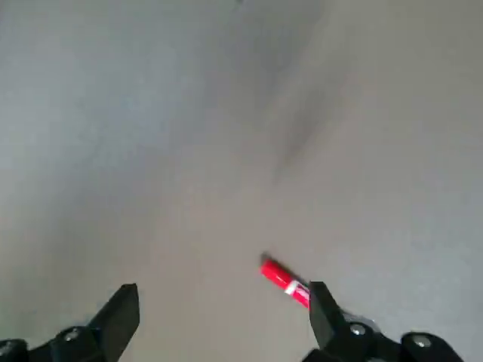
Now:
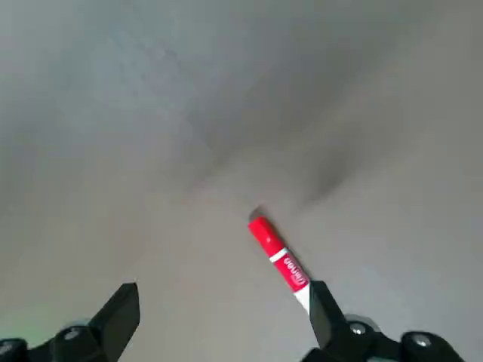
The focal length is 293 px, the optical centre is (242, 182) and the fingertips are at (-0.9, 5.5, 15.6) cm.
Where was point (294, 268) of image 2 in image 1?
[307, 294]
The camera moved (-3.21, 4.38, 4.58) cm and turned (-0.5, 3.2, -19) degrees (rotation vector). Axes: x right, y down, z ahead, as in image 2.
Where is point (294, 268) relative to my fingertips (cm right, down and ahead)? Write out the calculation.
Match in image 1: (307, 294)
Lens distortion: small
With the camera's turn undone = (307, 294) rotated by (0.5, -3.2, 19) degrees = (251, 303)
Shift in x = 251 - 294 = -43 px
Pixels from centre = 251 - 242 = 9 px
Depth = (focal length * move right - pixels from centre * move ahead) / shift = (293 * (-3.21) - 9 * 4.58) / (-43) = (-940.53 - 41.22) / (-43) = -981.75 / (-43) = 22.8 cm
Right of the camera = (x - centre x) * depth / focal length = (294 - 242) * 22.8 / 293 = 4.0 cm
Down from the camera = (y - centre y) * depth / focal length = (268 - 182) * 22.8 / 293 = 6.7 cm
From the fingertips = (right, down, depth) - fingertips = (4.0, 6.7, 22.8) - (-0.9, 5.5, 15.6) = (4.9, 1.2, 7.2) cm
Between the fingers? no
